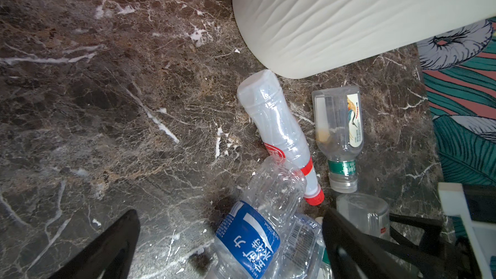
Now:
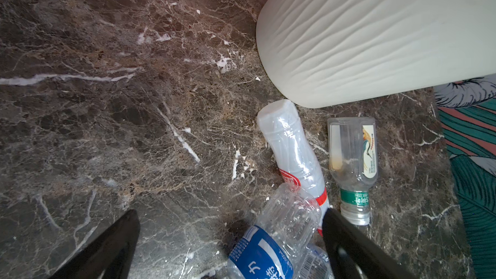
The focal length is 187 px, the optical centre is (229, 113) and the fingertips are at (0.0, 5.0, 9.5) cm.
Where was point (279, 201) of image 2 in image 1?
[264, 175]
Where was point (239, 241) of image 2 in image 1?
[226, 217]
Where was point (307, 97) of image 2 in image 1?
[289, 66]
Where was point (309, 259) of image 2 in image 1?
[296, 227]
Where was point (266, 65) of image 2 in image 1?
[245, 36]
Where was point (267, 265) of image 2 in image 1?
[253, 238]
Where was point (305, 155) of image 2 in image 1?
[288, 126]
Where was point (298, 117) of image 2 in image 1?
[280, 88]
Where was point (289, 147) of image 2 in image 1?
[271, 119]
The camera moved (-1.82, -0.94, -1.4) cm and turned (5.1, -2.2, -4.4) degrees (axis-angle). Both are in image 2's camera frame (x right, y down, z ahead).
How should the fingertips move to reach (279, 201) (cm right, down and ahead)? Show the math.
In image 1: (264, 175)
Lens distortion: small
With the camera's turn undone = (264, 175) rotated by (-5.1, 2.2, 4.4) degrees = (267, 198)
Disparity in x = 267 − 279 = -12 px
Pixels from centre = 267 − 229 = 38 px
Depth = (focal length × move right − pixels from centre × move ahead) / disparity = (187 × (-1.82) − 38 × (-1.4)) / (-12) = (-340.34 − (-53.2)) / (-12) = -287.14 / (-12) = 23.9 cm
Right of the camera ≈ 6.3 cm
Down from the camera ≈ 10.6 cm
From the fingertips = (right, down, depth) − fingertips = (6.3, 10.6, 23.9) − (0.0, 5.0, 9.5) = (6.3, 5.6, 14.4) cm
Between the fingers? no
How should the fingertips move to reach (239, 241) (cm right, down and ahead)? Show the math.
In image 1: (226, 217)
Lens distortion: small
With the camera's turn undone = (226, 217) rotated by (-5.1, 2.2, 4.4) degrees = (224, 240)
Disparity in x = 224 − 239 = -15 px
Pixels from centre = 224 − 229 = -5 px
Depth = (focal length × move right − pixels from centre × move ahead) / disparity = (187 × (-1.82) − (-5) × (-1.4)) / (-15) = (-340.34 − 7) / (-15) = -347.34 / (-15) = 23.2 cm
Right of the camera ≈ 1.2 cm
Down from the camera ≈ 14.9 cm
From the fingertips = (right, down, depth) − fingertips = (1.2, 14.9, 23.2) − (0.0, 5.0, 9.5) = (1.2, 9.9, 13.7) cm
Between the fingers? no
